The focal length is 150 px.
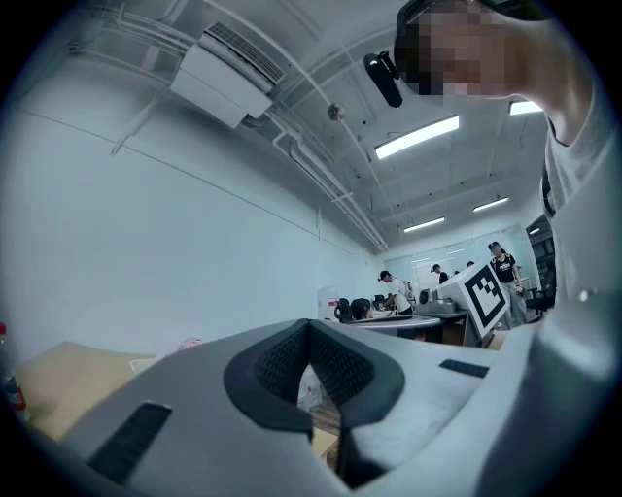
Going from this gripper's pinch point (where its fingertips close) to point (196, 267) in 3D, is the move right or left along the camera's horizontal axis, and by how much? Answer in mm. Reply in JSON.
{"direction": "left", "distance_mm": 878}

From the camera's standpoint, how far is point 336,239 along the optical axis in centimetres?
301.4

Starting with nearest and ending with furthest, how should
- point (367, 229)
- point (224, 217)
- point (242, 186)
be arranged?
1. point (224, 217)
2. point (242, 186)
3. point (367, 229)

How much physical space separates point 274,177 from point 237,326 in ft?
6.209

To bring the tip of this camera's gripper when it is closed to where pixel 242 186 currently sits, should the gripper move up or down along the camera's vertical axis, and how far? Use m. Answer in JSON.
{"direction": "up", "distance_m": 0.728}

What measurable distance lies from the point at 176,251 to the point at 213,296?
0.441 meters

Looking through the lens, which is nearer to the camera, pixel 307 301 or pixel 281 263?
pixel 281 263

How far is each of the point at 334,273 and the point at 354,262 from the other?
1067mm

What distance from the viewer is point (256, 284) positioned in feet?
4.409

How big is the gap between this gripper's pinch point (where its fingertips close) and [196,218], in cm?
135.1

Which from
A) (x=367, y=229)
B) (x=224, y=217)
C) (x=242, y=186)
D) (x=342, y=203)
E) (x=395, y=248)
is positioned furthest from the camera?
(x=395, y=248)

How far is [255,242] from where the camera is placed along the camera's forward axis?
1.455 meters

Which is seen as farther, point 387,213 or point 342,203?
point 387,213

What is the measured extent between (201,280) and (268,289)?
656 millimetres

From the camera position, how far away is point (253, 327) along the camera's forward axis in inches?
46.84

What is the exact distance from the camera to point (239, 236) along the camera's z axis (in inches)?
52.26

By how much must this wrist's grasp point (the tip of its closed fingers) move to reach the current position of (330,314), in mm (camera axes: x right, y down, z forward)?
(262, 832, 1732)

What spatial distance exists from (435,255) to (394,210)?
2.174 metres

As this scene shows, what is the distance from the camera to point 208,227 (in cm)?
109.7

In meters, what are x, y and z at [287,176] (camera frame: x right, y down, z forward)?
(-0.374, -1.147, 2.198)

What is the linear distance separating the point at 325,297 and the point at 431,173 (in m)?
4.029

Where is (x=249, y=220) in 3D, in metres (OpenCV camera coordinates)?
(-0.639, -0.281, 1.455)

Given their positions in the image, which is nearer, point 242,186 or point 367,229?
point 242,186

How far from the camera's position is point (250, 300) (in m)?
1.252

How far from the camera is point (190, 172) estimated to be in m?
1.023

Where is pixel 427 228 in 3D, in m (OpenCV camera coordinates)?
(4.215, -0.690, 4.483)

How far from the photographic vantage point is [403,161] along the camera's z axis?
2731mm
